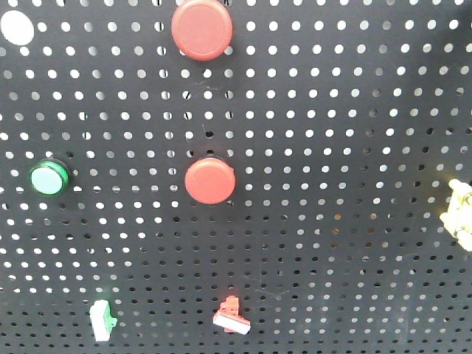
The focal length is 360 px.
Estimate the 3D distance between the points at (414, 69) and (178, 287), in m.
0.277
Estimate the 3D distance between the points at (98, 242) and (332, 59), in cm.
25.0
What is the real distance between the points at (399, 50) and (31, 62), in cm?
26.4
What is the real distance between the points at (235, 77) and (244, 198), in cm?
10.1
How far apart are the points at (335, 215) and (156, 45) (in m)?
0.202
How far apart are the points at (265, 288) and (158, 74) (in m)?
0.224
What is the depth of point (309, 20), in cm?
25.3
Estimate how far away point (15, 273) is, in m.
0.341
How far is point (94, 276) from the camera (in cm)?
34.5
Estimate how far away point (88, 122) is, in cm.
27.9
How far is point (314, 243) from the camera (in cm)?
33.3
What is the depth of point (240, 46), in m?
0.257
